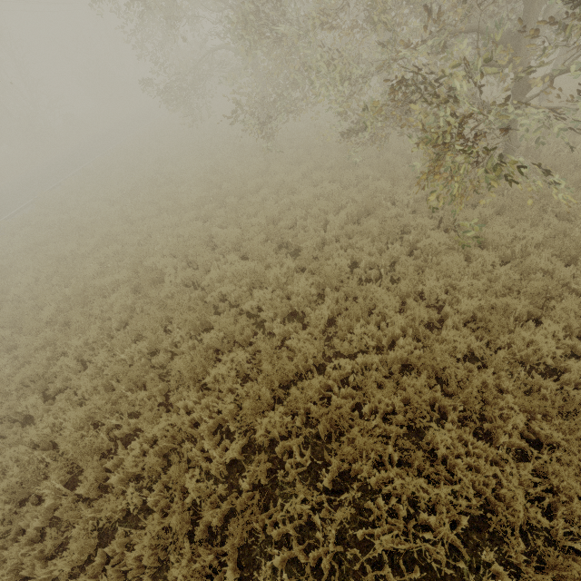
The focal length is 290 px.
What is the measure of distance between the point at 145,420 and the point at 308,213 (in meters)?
7.40

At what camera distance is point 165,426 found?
569 cm

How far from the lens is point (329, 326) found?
6.58 meters

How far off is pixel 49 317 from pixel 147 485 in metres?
6.28

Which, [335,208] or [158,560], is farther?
[335,208]

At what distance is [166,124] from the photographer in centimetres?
2519

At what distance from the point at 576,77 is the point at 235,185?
1010 centimetres

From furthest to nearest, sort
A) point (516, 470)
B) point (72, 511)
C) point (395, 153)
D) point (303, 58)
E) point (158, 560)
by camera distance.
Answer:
point (395, 153) → point (303, 58) → point (72, 511) → point (158, 560) → point (516, 470)

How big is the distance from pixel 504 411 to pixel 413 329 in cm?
202

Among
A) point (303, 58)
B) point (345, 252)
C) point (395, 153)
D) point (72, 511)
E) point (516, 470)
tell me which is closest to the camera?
point (516, 470)

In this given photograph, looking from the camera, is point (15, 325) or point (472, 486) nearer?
point (472, 486)

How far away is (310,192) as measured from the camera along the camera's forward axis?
1056cm

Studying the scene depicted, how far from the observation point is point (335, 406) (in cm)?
508

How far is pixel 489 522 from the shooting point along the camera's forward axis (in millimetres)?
3736

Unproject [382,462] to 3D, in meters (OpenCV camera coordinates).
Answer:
(1.43, 2.67, 4.51)

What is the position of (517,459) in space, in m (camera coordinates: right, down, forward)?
(3.27, 2.43, 4.17)

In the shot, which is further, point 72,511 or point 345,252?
point 345,252

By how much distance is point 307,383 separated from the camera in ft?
16.9

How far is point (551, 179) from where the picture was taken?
17.4 ft

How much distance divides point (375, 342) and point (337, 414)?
154cm

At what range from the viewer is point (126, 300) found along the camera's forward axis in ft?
26.9

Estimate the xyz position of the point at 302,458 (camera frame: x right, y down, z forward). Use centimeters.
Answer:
(19, 264, 456)

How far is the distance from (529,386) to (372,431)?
257 centimetres
